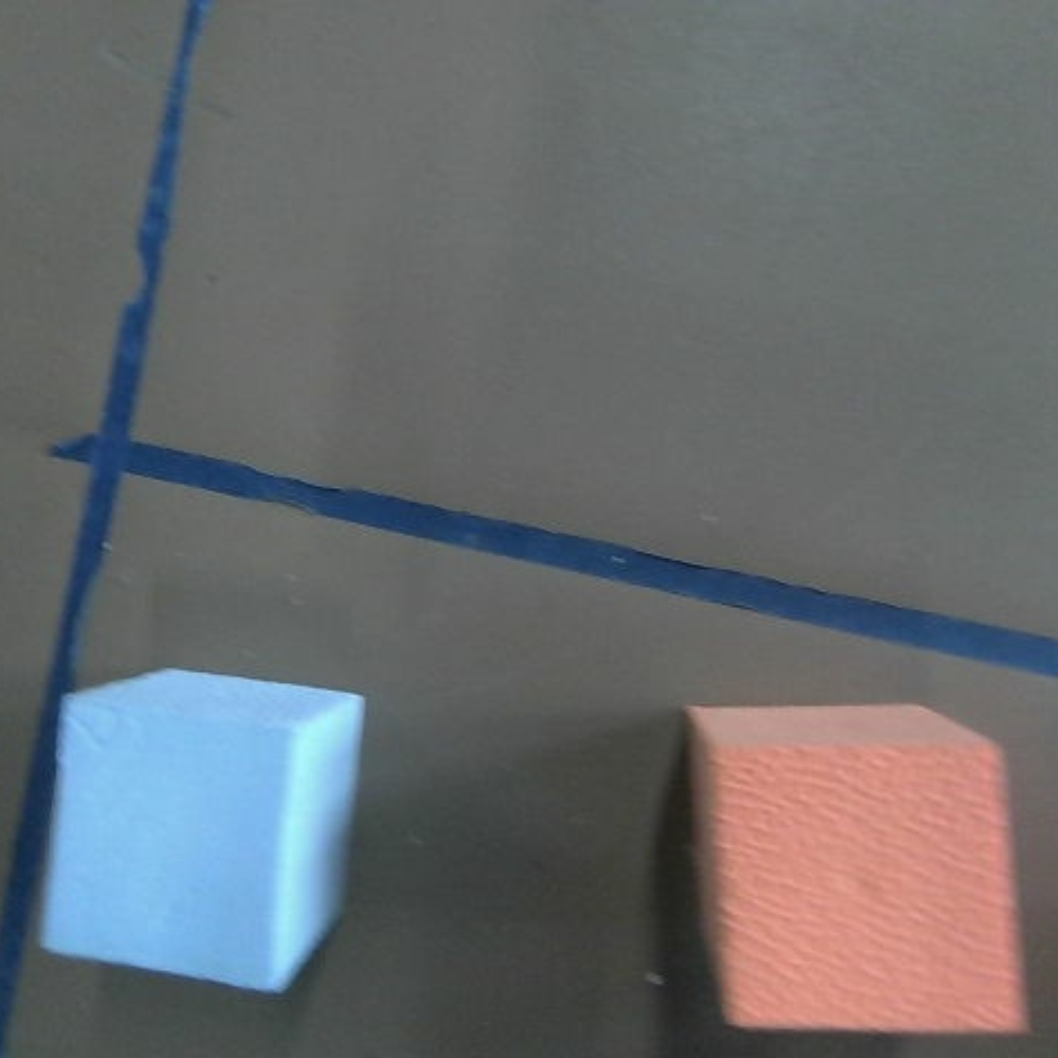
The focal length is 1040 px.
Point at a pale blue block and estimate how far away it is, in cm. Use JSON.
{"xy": [205, 785], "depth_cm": 24.1}
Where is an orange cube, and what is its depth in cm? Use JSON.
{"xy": [852, 823], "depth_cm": 22.2}
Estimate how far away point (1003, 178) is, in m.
0.28
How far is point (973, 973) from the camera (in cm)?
21.7
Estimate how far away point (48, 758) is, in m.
0.31
